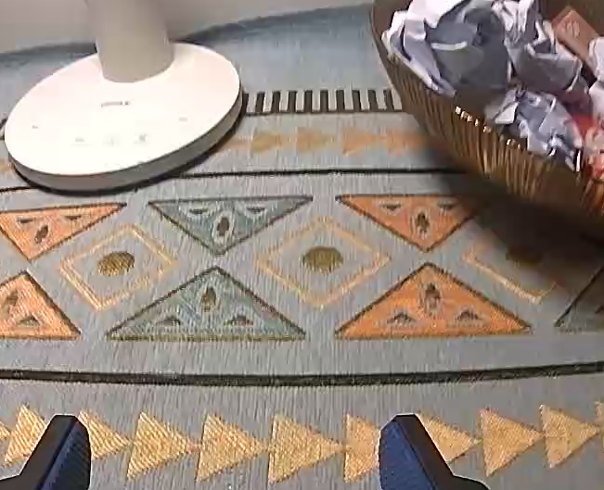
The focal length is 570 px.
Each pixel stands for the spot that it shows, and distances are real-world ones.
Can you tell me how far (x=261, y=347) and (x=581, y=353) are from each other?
5.56 inches

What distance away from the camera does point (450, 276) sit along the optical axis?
10.26 inches

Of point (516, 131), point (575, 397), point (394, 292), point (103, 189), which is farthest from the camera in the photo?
point (103, 189)

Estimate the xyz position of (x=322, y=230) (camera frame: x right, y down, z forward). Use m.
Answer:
(0.010, -0.007, 0.283)

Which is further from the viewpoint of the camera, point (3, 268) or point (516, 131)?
point (3, 268)

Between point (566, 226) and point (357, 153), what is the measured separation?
0.124 meters

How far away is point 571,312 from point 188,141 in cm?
21.8

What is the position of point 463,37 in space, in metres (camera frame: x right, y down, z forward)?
(0.070, -0.088, 0.225)

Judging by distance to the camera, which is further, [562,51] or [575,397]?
[562,51]

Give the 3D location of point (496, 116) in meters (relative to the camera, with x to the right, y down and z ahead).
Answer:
(0.087, -0.057, 0.241)

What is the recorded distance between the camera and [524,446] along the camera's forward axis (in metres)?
0.200

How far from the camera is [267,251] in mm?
274

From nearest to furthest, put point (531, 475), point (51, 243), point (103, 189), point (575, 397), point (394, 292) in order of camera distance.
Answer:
1. point (531, 475)
2. point (575, 397)
3. point (394, 292)
4. point (51, 243)
5. point (103, 189)

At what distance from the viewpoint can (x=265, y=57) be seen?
0.407m

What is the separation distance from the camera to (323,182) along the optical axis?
1.010ft

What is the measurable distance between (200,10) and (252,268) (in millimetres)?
246

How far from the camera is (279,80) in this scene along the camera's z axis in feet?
1.268

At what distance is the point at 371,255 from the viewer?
0.271 m

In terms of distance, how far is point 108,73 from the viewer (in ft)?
1.192

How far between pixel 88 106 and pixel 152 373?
0.661ft

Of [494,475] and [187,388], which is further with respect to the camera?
[187,388]

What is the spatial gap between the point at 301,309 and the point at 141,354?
0.072m

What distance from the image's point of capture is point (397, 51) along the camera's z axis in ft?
0.822
